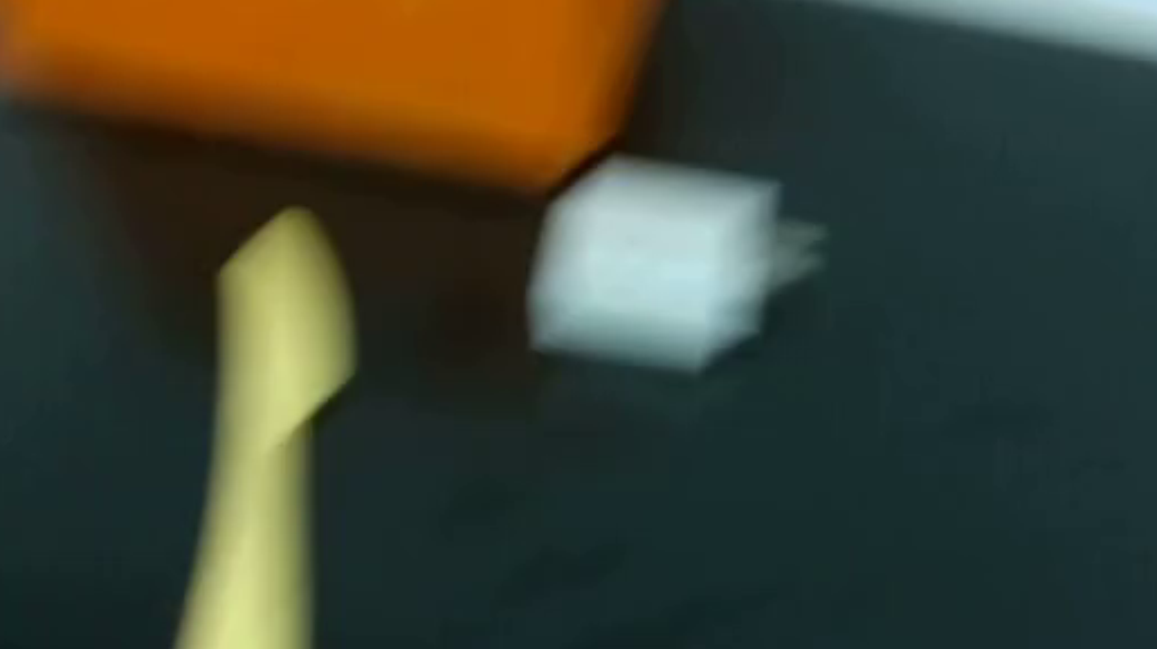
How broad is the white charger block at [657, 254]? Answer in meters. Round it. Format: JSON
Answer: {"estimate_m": 0.07}
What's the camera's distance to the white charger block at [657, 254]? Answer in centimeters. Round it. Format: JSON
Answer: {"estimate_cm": 39}
